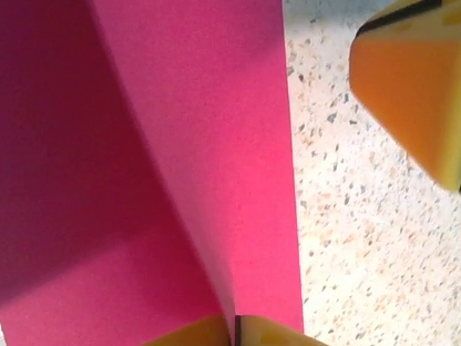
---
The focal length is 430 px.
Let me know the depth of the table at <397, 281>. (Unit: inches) 7.9 inches
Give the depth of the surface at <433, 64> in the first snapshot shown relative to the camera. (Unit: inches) 3.3 inches
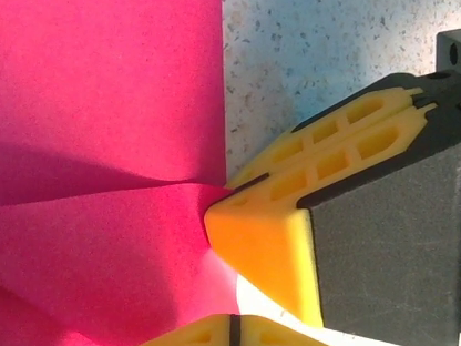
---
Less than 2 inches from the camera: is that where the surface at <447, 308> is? No
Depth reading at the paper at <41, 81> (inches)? 3.8 inches
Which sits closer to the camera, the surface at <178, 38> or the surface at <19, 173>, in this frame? The surface at <19, 173>
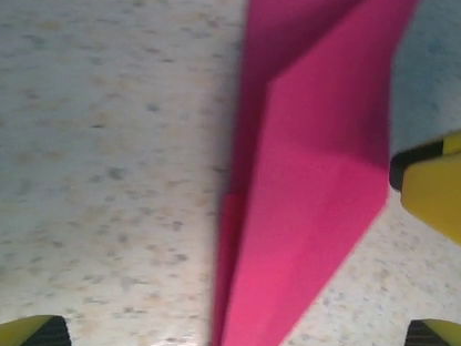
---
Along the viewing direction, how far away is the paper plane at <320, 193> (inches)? 6.7 inches
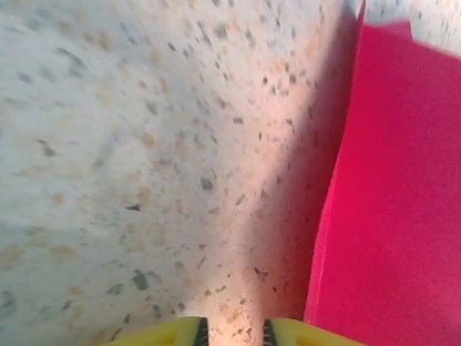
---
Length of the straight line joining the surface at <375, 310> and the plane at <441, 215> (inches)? 1.3 inches
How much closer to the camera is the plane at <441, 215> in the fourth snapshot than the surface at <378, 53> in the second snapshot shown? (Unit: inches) 2.6 inches
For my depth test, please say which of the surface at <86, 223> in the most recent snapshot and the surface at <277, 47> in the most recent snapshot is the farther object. The surface at <277, 47> in the most recent snapshot
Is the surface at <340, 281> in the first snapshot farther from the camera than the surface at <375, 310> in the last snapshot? Yes
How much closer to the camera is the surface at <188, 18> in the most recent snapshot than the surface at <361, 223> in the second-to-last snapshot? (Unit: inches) 4.4 inches
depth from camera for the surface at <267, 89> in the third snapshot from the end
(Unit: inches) 5.6 inches
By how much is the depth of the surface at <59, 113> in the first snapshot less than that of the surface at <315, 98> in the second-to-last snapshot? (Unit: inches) 2.3 inches
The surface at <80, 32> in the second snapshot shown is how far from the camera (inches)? 4.0 inches
